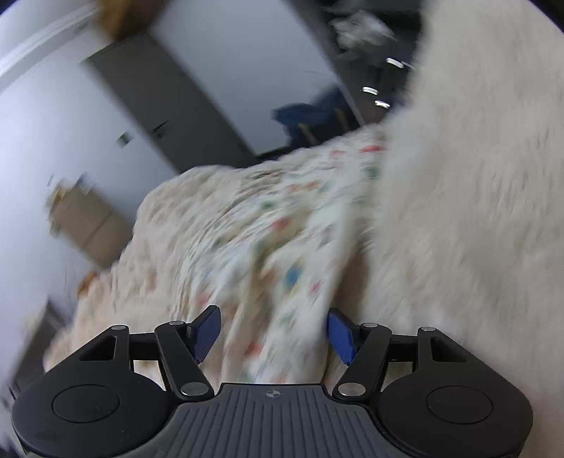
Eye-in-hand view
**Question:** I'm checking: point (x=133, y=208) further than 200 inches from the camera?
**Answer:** no

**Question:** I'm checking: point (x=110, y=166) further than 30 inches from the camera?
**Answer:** yes

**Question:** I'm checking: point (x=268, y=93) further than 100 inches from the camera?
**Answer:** no

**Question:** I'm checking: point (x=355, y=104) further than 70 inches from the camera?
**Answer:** no

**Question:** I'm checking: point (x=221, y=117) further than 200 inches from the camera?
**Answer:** no

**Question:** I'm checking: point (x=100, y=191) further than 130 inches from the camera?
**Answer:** no

